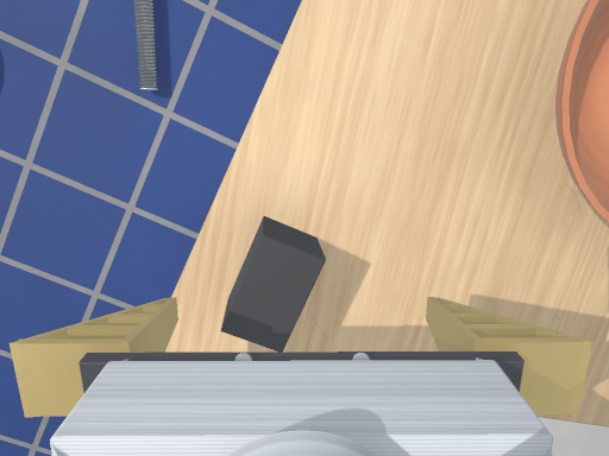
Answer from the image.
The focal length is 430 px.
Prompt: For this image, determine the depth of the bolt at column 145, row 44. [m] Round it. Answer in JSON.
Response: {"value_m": 0.19}

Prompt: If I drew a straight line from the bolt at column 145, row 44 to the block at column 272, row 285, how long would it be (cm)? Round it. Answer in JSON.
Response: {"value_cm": 12}

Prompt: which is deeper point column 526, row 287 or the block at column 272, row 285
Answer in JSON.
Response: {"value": "point column 526, row 287"}

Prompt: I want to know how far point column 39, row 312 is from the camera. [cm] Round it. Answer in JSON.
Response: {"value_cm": 22}

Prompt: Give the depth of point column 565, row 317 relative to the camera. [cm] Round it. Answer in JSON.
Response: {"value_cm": 25}

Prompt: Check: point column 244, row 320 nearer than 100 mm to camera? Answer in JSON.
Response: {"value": false}

